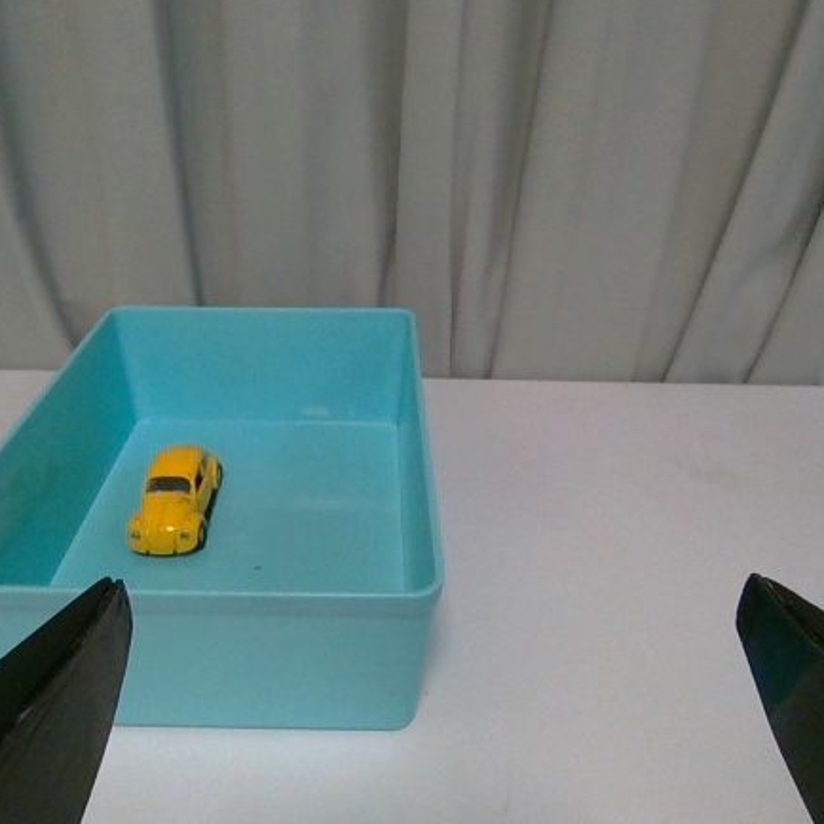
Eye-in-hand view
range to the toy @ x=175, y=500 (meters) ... 0.473
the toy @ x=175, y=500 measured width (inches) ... 1.7
